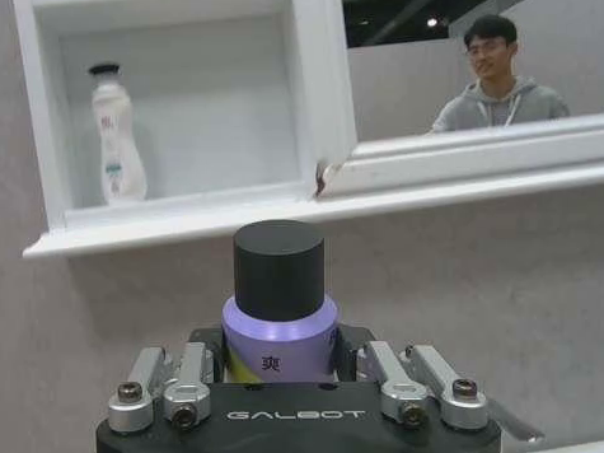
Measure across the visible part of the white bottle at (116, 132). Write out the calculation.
Real size: about 12.9 cm
Edges: (107, 64), (126, 201)
Apparent size = sqrt((126 - 107)^2 + (201 - 64)^2) = 138 px
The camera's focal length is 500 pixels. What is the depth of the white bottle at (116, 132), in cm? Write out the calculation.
Depth = focal length * real size / apparent size = 500 * 12.9 / 138 = 46.7 cm
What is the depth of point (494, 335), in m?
0.575
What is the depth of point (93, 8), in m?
0.454
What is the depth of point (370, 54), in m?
0.504
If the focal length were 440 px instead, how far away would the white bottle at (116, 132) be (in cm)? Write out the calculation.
Depth = focal length * real size / apparent size = 440 * 12.9 / 138 = 41.1 cm
